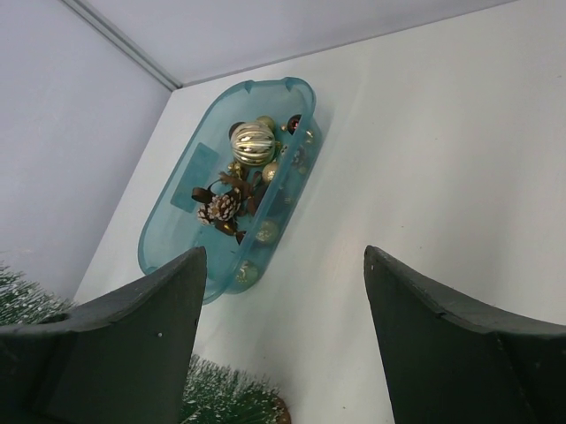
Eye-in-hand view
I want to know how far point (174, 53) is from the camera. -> 85.4 cm
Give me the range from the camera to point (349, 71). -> 58.7 cm
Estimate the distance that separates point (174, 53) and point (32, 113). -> 34.8 cm
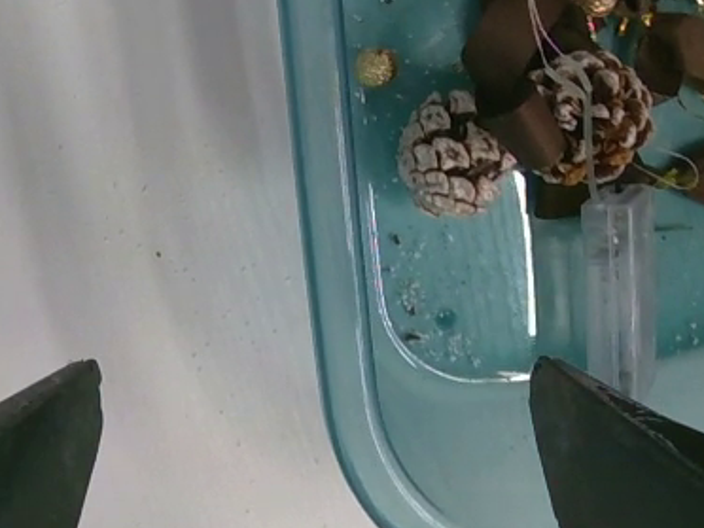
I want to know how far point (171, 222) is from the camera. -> 25.3 cm
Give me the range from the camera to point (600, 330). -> 26.7 cm
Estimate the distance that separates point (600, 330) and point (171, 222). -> 15.6 cm
